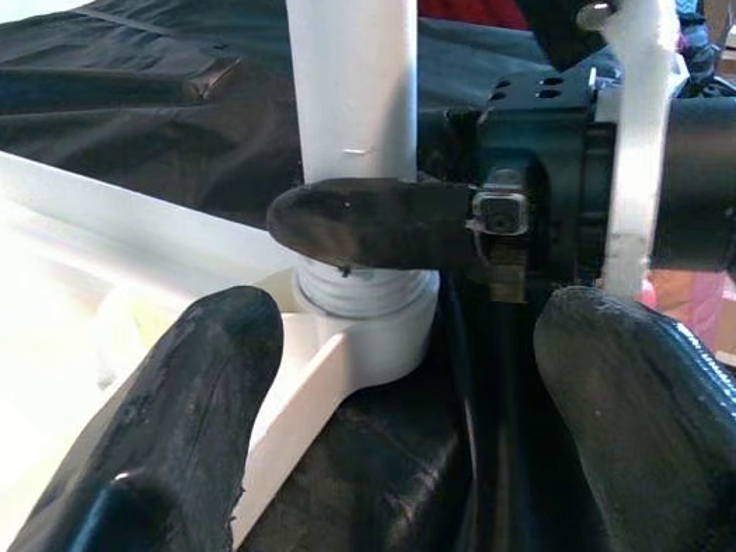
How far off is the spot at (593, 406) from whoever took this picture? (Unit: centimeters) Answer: 8.3 centimetres
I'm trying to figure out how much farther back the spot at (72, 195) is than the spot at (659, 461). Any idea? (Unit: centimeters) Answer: 20.3 centimetres
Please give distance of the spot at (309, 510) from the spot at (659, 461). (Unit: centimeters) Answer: 12.4 centimetres
